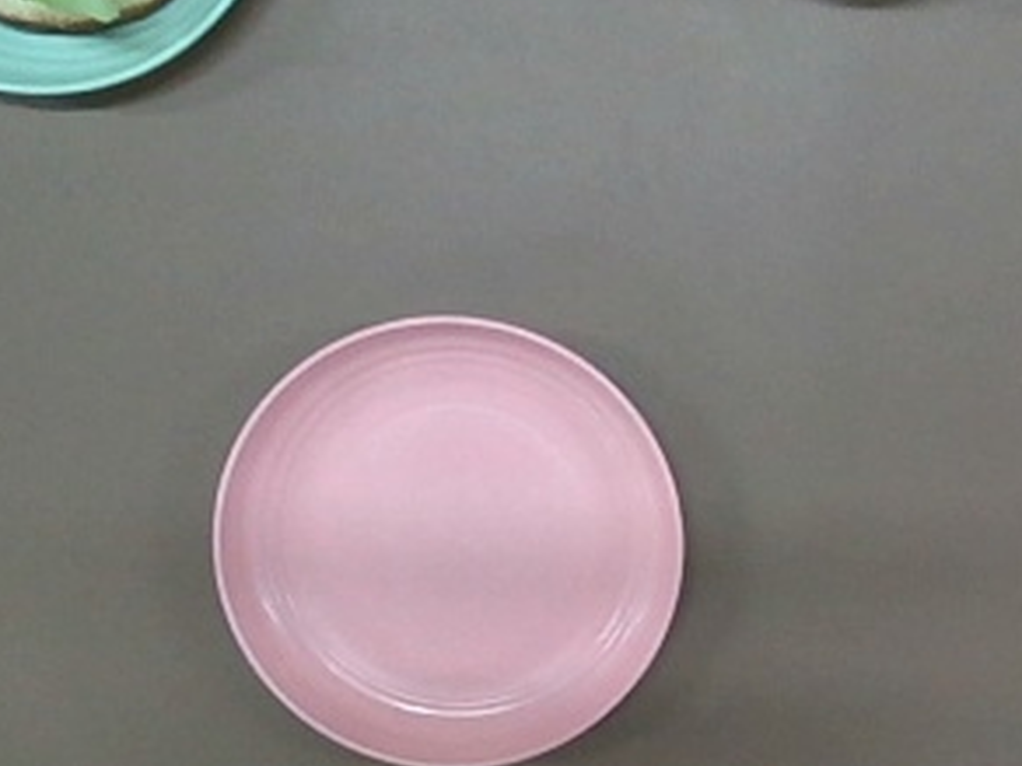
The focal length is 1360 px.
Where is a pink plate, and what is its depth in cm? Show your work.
Pixel: (446, 498)
Endpoints: (215, 543), (680, 543)
Size in the image = 680 - 215 = 465 px
Real size ≈ 19.7 cm
Depth = focal length · real size / size in the image = 1360 · 19.7 / 465 = 57.6 cm
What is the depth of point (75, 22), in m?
0.55
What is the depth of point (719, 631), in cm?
61.8
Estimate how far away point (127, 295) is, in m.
0.58
